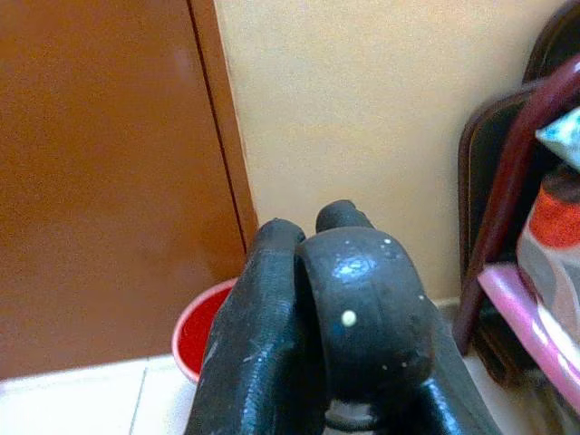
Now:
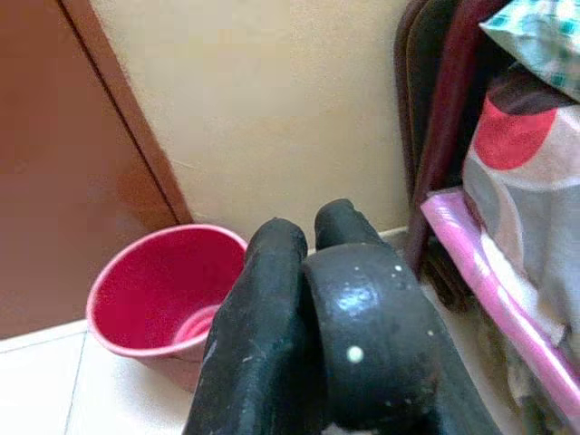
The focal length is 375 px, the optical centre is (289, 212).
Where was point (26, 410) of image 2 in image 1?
out of view
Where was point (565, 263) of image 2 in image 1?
out of view
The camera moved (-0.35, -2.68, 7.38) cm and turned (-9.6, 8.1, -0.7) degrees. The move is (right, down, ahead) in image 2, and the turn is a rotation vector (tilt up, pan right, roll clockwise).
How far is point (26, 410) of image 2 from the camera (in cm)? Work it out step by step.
In image 1: out of view, so can't triangulate
Estimated depth: about 79.5 cm
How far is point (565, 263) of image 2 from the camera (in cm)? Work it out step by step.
In image 1: out of view, so can't triangulate
Estimated depth: about 45.3 cm
